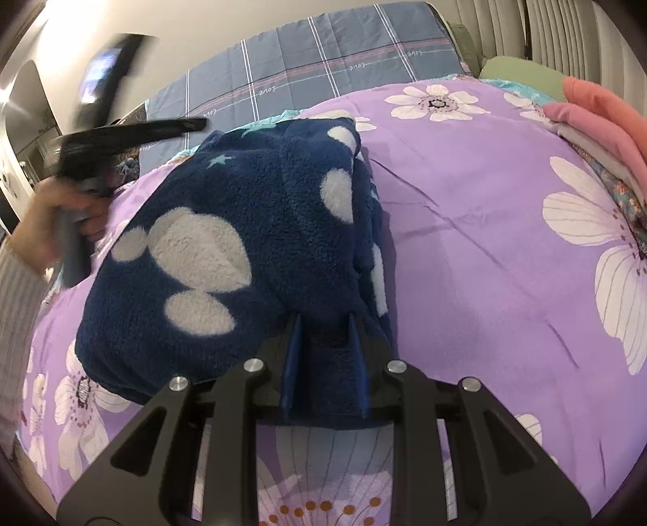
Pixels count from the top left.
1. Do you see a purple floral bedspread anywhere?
yes
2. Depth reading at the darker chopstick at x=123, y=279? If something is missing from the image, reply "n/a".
n/a
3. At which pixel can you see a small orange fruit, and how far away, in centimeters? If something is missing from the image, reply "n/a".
n/a
